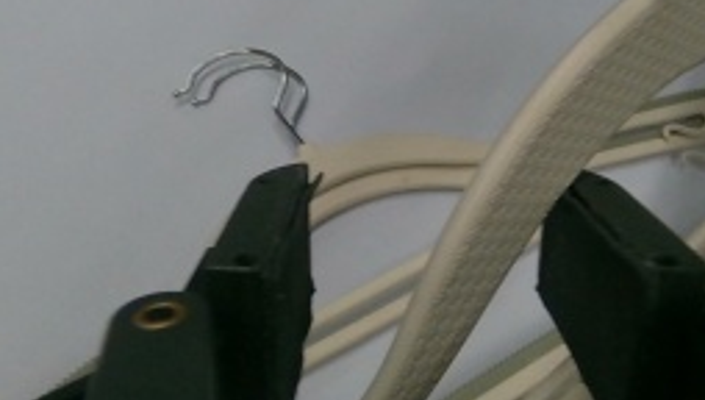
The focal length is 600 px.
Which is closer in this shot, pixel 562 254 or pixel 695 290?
pixel 695 290

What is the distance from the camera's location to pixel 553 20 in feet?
1.03

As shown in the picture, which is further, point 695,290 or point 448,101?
point 448,101

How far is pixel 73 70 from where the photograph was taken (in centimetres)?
29.8

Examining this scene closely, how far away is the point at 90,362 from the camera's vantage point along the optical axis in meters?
0.21

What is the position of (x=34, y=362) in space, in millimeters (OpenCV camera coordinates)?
(-110, 56, 212)

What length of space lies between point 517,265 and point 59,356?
0.553ft

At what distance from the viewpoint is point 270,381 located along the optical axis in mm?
80

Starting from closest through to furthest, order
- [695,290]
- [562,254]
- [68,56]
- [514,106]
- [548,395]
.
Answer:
[695,290]
[562,254]
[548,395]
[514,106]
[68,56]

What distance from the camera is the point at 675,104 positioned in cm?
26.7

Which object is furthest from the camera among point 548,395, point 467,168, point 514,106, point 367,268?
point 514,106

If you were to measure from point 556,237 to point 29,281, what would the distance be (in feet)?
0.68

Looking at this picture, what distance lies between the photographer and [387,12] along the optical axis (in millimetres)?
323

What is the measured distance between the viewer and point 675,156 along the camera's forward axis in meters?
0.26

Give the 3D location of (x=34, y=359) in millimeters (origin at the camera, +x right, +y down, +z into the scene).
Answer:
(-110, 55, 213)

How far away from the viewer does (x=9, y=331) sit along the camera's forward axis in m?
0.22

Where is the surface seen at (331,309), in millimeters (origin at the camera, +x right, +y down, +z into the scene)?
(-7, 40, 221)

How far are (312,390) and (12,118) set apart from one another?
19.2 cm

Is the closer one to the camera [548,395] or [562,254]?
[562,254]

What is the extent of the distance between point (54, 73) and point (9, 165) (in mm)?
58

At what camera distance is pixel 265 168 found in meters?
0.26

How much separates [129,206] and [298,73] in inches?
4.05
